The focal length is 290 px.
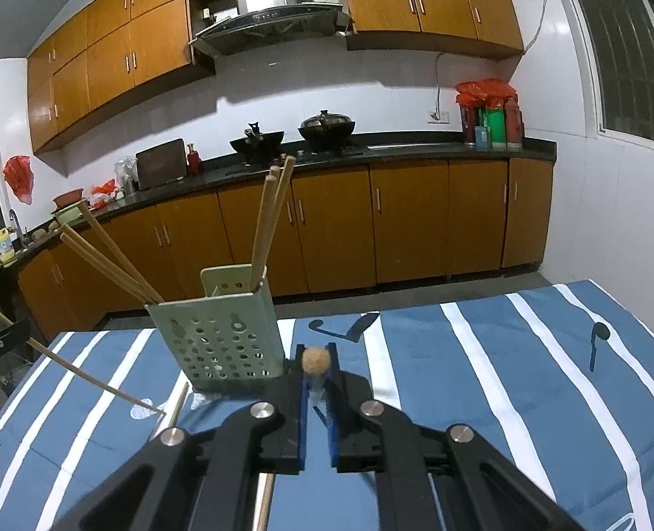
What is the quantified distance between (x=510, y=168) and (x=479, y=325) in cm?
136.7

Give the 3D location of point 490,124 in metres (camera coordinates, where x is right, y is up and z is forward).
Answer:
(1.072, 0.937, 1.524)

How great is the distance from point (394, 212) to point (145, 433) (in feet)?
4.572

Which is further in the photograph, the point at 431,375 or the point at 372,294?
the point at 372,294

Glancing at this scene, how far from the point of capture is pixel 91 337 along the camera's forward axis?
1.454ft

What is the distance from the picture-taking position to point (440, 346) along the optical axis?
0.364 m

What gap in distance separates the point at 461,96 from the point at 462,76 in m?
0.211

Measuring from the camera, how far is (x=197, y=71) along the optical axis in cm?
138.7

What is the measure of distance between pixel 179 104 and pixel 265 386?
2080 millimetres

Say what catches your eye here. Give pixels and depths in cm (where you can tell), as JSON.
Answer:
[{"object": "wood-handled utensil", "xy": [316, 359]}, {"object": "cloth", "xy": [507, 399], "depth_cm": 26.1}, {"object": "loose chopstick", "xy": [176, 406], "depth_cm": 30.2}, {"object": "pale green perforated utensil holder", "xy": [218, 343], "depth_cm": 28.7}]

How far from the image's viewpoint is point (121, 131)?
1.667 metres

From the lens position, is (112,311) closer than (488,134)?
No

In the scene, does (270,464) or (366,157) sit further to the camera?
(366,157)

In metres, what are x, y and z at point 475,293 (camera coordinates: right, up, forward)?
(0.855, -0.152, 1.517)

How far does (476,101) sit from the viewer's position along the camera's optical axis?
148.5 centimetres

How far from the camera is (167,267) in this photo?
154.4 centimetres

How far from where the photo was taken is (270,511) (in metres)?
0.186

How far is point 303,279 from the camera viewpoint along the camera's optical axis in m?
1.610
